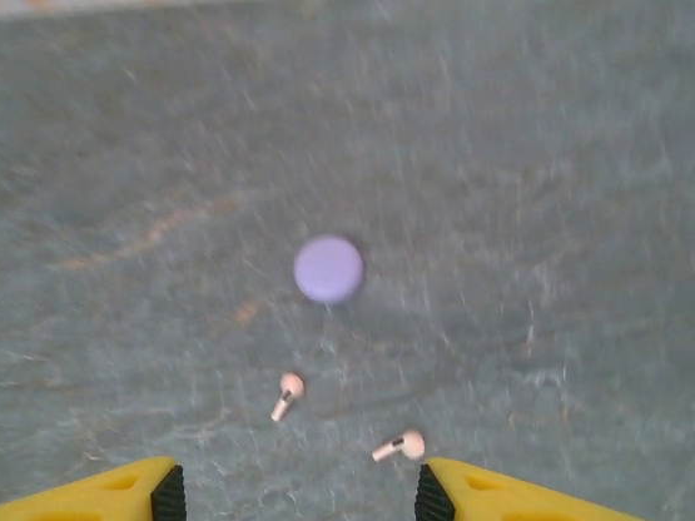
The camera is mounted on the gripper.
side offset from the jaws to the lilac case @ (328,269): Right by 0.020 m.
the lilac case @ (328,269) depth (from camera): 0.342 m.
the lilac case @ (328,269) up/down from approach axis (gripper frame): Down by 0.060 m.
